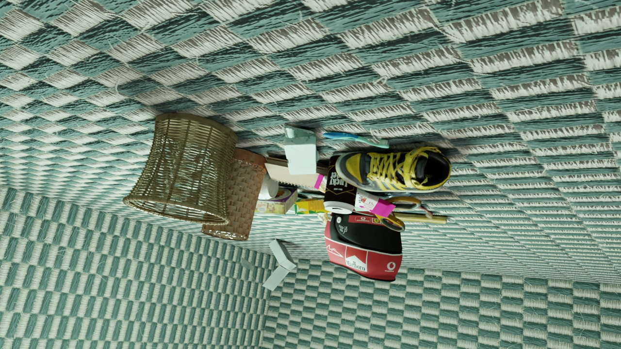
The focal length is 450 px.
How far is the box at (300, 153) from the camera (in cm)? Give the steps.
Edges: (299, 128), (299, 175)
True span across the view ≈ 10.4 cm
Apparent span = 175 − 128 = 47 px
Depth = focal length × true span ÷ apparent span = 450 × 10.4 ÷ 47 = 99.6 cm
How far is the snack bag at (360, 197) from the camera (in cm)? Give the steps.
Edges: (315, 186), (390, 214)
True span across the view ≈ 19.4 cm
Apparent span = √((390 − 315)² + (214 − 186)²) = 80 px
Depth = focal length × true span ÷ apparent span = 450 × 19.4 ÷ 80 = 109.1 cm
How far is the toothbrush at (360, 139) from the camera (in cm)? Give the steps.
Edges: (322, 133), (389, 144)
True span across the view ≈ 13.6 cm
Apparent span = √((389 − 322)² + (144 − 133)²) = 68 px
Depth = focal length × true span ÷ apparent span = 450 × 13.6 ÷ 68 = 90.0 cm
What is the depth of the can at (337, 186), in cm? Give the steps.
Edges: (339, 155), (332, 212)
True span across the view ≈ 13.2 cm
Apparent span = √((339 − 332)² + (212 − 155)²) = 57 px
Depth = focal length × true span ÷ apparent span = 450 × 13.2 ÷ 57 = 104.2 cm
